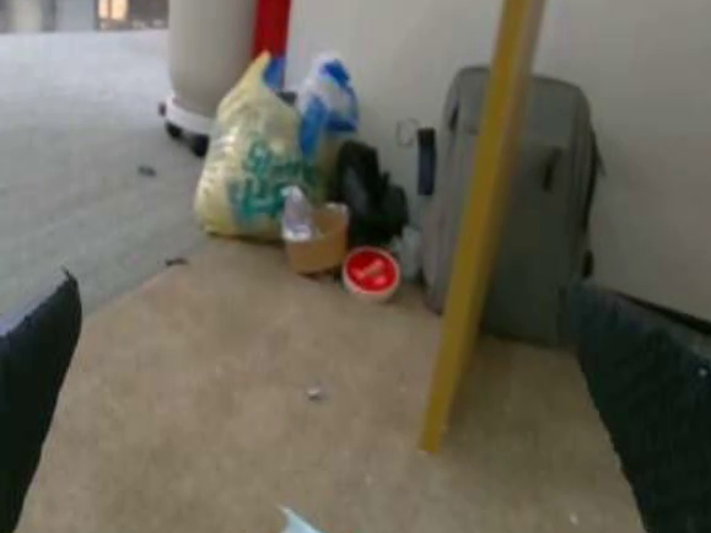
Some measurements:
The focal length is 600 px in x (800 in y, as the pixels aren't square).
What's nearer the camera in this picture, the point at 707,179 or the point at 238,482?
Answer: the point at 238,482
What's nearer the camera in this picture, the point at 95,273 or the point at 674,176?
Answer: the point at 95,273
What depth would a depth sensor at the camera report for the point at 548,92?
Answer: about 121cm
